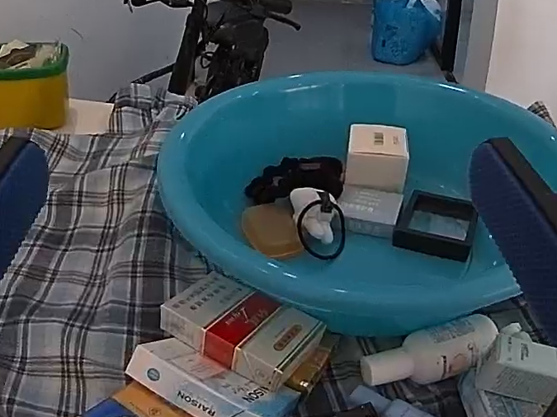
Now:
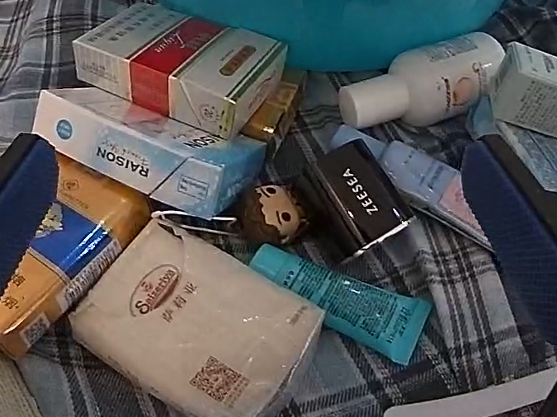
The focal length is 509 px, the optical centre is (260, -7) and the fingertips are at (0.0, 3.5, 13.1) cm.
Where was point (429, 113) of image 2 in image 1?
[429, 376]
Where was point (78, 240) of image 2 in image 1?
out of view
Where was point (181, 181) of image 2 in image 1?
out of view
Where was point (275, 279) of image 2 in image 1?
out of view
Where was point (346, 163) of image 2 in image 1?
out of view
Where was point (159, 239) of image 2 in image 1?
out of view
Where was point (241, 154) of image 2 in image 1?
[282, 404]
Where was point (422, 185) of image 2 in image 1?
out of view
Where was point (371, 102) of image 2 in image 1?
[384, 369]
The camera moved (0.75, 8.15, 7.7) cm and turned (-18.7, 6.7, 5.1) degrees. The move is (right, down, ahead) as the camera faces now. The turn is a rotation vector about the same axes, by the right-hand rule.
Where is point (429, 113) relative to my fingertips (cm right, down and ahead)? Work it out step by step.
Match in image 1: (429, 376)
Lens distortion: too large to triangulate
Estimated depth ≈ 23.0 cm
Right of the camera ≈ 8.1 cm
Down from the camera ≈ 5.8 cm
Offset = (right, down, depth) - fingertips = (8.1, 5.8, 23.0) - (0.0, 3.5, 13.1) = (8.1, 2.3, 9.9) cm
Between the fingers? no
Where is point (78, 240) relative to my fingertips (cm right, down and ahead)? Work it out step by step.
Match in image 1: out of view, so can't triangulate
Estimated depth ≈ 15.6 cm
Right of the camera ≈ -6.4 cm
Down from the camera ≈ 8.7 cm
Offset = (right, down, depth) - fingertips = (-6.4, 8.7, 15.6) - (0.0, 3.5, 13.1) = (-6.4, 5.2, 2.5) cm
Between the fingers? no
